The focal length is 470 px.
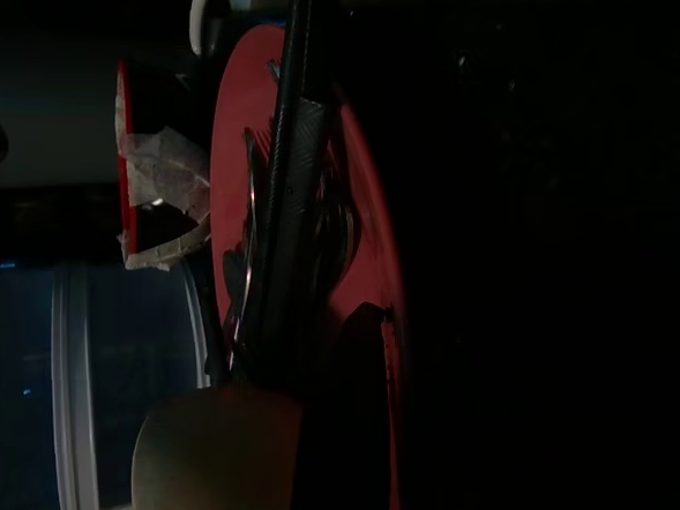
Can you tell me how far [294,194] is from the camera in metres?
0.095

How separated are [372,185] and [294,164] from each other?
0.017 meters

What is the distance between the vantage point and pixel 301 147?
8.9cm

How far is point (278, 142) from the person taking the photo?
0.089 meters

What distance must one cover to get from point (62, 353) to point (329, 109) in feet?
1.364

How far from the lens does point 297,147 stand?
89 millimetres

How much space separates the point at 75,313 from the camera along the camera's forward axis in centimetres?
42.1

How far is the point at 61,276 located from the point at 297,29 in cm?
45.1

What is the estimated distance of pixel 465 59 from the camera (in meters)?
0.104

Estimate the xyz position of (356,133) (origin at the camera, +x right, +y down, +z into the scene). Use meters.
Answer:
(0.003, -0.022, 0.085)

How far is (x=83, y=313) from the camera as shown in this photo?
419mm

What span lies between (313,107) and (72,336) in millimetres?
413

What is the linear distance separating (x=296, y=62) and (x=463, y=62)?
4.2 cm

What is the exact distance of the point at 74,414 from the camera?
15.57 inches

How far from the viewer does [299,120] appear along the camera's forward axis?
86 millimetres

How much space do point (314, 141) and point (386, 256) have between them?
2.7 cm

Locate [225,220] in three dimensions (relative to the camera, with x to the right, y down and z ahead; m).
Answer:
(-0.059, -0.018, 0.241)

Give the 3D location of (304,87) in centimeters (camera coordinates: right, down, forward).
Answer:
(-0.6, -3.0, 8.4)
